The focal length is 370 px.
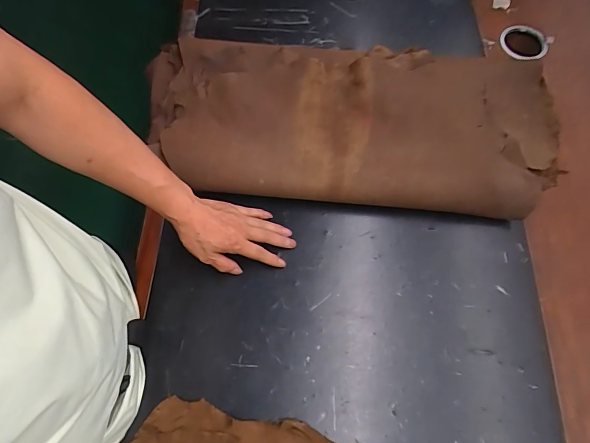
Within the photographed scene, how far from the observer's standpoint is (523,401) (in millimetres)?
483

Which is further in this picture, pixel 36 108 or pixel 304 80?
pixel 304 80

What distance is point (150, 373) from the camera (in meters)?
0.501

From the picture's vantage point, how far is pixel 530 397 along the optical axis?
48.5 centimetres

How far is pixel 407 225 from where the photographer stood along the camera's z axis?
0.589 metres

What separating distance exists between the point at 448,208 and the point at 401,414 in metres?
0.313

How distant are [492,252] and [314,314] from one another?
0.297m

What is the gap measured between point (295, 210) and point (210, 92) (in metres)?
0.244

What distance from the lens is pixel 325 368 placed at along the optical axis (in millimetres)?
504

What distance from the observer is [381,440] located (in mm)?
471

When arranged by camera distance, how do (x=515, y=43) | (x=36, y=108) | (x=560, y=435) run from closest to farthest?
1. (x=36, y=108)
2. (x=560, y=435)
3. (x=515, y=43)

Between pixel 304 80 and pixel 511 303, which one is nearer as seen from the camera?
pixel 511 303

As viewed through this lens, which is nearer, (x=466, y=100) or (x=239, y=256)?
(x=239, y=256)

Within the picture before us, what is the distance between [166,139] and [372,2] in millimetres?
577

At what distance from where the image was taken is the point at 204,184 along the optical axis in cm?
58.6

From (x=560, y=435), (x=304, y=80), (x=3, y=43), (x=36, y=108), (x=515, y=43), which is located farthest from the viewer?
(x=515, y=43)

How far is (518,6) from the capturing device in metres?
0.820

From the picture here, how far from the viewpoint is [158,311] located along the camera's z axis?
1.798 ft

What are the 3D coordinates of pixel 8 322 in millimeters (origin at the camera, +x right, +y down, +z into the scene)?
(-181, 64, 231)

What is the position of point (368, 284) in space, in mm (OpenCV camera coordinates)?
(110, 94, 550)

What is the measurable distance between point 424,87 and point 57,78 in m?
0.535

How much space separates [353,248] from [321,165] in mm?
140

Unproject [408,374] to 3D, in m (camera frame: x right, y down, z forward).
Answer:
(0.155, 0.210, 0.501)
